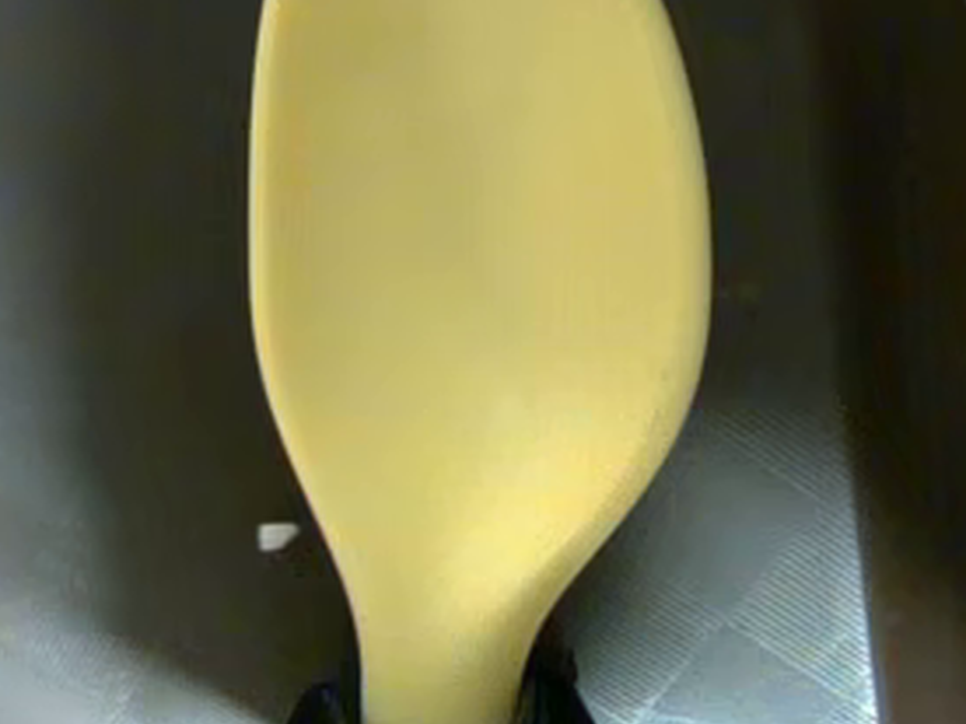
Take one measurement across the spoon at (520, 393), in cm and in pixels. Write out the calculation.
Actual size ≈ 3.1 cm
Edges: (267, 393), (691, 393)
Apparent size = 691 - 267 = 424 px
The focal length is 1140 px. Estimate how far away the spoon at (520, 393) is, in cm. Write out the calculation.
Distance from the camera = focal length * actual size / apparent size = 1140 * 3.1 / 424 = 8.3 cm
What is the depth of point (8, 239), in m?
0.089
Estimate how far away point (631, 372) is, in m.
0.081
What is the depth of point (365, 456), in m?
0.084
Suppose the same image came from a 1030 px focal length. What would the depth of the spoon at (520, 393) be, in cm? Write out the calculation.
Distance from the camera = focal length * actual size / apparent size = 1030 * 3.1 / 424 = 7.5 cm
